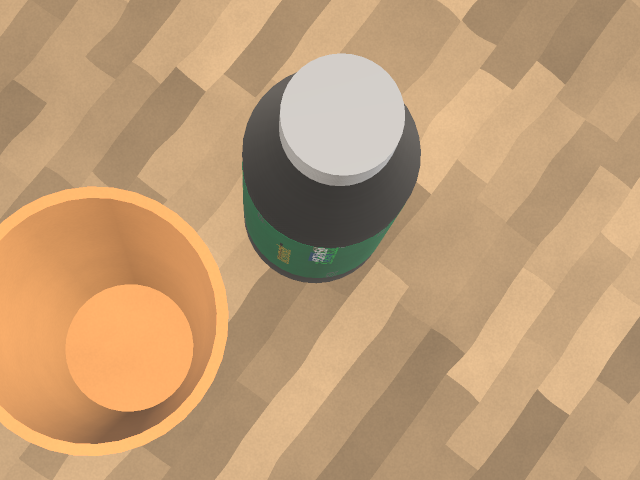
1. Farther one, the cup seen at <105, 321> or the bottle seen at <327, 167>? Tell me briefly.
That's the cup.
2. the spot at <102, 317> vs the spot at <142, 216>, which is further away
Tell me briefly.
The spot at <102, 317> sits farther back.
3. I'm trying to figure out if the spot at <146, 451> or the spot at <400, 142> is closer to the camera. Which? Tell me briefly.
Going with the spot at <400, 142>.
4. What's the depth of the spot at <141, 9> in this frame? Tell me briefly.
It's 45.7 cm away.
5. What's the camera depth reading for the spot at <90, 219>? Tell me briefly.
35.8 cm.
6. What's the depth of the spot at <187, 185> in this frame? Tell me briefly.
It's roughly 44.8 cm from the lens.
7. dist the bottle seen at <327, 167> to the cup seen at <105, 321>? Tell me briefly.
It's about 15.1 cm.
